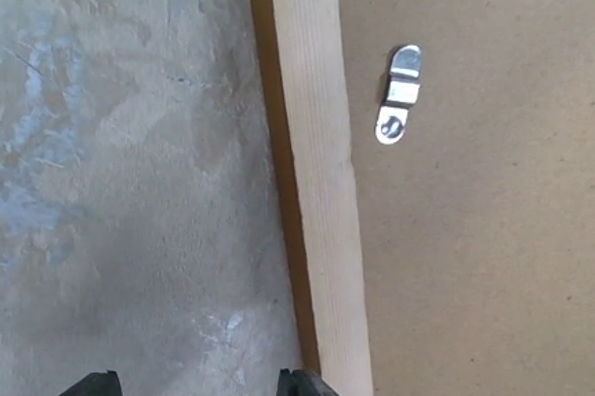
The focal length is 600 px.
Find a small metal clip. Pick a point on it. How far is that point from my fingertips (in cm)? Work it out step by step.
Where the fingertips would meet: pixel (202, 383), depth ≈ 14.8 cm
Small metal clip: pixel (402, 94), depth ≈ 15.7 cm
Ahead = object depth − fingertip depth = 15.7 − 14.8 = 0.9 cm
Right of the fingertips ≈ 5.2 cm
Down from the fingertips ≈ -7.5 cm
Distance = √(ahead² + right² + down²) = √(0.9² + 5.2² + (-7.5)²) = 9.2 cm
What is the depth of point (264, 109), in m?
0.15
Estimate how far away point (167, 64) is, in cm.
14.3
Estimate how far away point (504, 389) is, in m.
0.20
